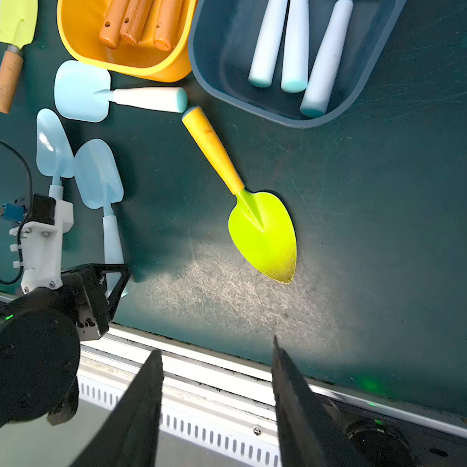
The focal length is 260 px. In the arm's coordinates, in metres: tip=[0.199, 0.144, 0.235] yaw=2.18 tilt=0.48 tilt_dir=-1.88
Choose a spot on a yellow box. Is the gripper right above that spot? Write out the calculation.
Yellow box: at (83, 25)
Going straight down, the gripper lands at: (274, 251)
Offset right in the image: about -0.218 m
Offset up in the image: about 0.243 m
Image right, in the arm's axes = (cos(yaw), sin(yaw)) = (cos(2.18), sin(2.18)) = (-0.572, 0.820)
Image up, in the arm's axes = (-sin(yaw), cos(yaw)) = (-0.820, -0.572)
Move = offset right * image right + offset up * image up = -0.218 * (-0.572, 0.820) + 0.243 * (-0.820, -0.572) = (-0.075, -0.318) m
New position = tip + move = (0.199, 0.144) + (-0.075, -0.318) = (0.124, -0.174) m
Distance to move = sqrt((-0.075)^2 + (-0.318)^2) = 0.327 m
Lined up (within 0.02 m)? 0.327 >= 0.02, so no
